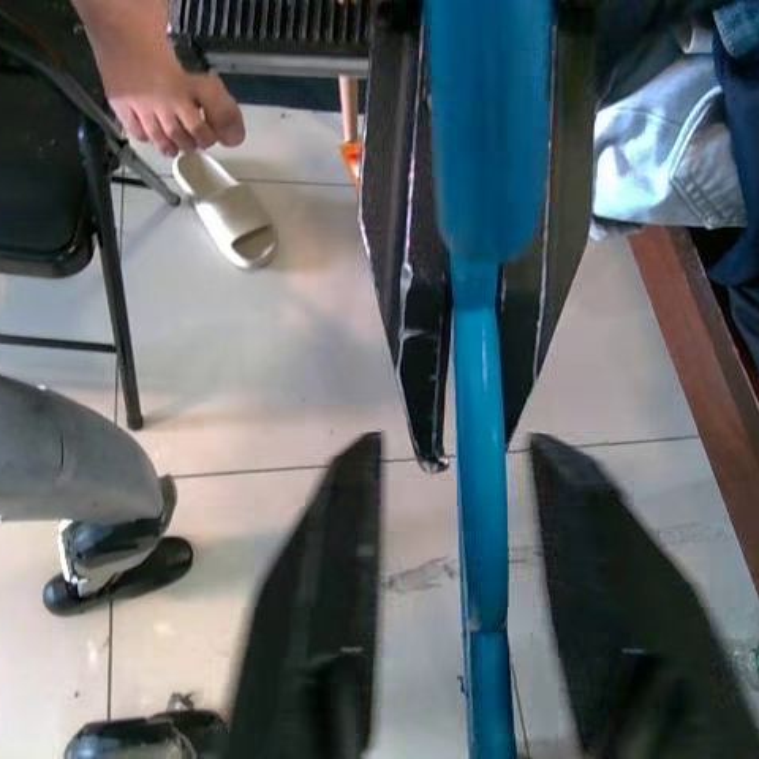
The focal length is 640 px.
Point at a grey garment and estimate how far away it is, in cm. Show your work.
Position in the image: (664, 162)
Endpoints: (656, 77), (668, 223)
Size in pixels = √((668 - 656)² + (223 - 77)²) = 146 px
Actual size ≈ 7.9 cm
Depth = focal length × actual size / size in pixels = 640 × 7.9 / 146 = 34.6 cm
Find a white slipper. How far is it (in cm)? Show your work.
Position in the image: (233, 214)
Endpoints: (203, 222), (251, 191)
Size in pixels = √((251 - 203)² + (222 - 191)²) = 57 px
Actual size ≈ 9.7 cm
Depth = focal length × actual size / size in pixels = 640 × 9.7 / 57 = 108.9 cm
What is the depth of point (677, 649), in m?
0.070
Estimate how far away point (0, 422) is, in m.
0.374
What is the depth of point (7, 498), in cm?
38.9
